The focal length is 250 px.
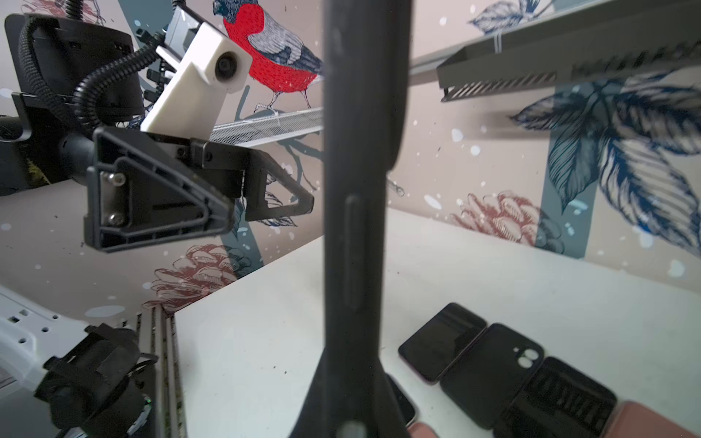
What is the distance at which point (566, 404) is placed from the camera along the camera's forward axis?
29.2 cm

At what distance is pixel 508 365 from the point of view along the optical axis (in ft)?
1.13

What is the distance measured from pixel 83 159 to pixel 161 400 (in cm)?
39.1

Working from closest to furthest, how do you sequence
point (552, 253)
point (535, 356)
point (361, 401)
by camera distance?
point (361, 401)
point (535, 356)
point (552, 253)

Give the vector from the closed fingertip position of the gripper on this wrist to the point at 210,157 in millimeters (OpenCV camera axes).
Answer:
(-111, -94, 104)

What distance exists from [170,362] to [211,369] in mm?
107

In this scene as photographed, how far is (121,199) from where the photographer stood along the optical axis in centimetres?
13.7

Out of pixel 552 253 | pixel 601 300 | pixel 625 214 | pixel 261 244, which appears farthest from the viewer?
pixel 261 244

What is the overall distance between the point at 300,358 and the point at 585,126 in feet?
2.12

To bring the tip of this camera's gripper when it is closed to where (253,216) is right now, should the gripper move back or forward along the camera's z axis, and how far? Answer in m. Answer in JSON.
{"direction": "forward", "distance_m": 0.149}

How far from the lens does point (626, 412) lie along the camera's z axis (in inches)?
10.95

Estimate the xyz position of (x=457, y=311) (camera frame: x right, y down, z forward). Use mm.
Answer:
(191, 160, 435)

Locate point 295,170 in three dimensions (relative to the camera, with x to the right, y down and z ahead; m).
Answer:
(-0.173, -0.136, 0.798)

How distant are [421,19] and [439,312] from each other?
650 mm

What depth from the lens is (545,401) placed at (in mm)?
299

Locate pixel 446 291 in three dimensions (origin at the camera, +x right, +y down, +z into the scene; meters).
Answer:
(0.196, 0.144, 0.499)

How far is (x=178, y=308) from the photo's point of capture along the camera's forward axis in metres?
0.67

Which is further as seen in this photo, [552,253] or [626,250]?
[552,253]

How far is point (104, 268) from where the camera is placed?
0.56 m

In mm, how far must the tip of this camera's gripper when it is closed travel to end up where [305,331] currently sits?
417

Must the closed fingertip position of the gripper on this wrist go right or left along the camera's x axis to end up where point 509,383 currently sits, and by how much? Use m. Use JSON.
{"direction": "right", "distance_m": 0.212}

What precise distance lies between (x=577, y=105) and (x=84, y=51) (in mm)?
676

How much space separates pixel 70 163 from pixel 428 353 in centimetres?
46.0

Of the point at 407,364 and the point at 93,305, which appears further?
the point at 93,305

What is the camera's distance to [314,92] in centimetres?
78.2

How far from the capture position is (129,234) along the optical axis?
136mm
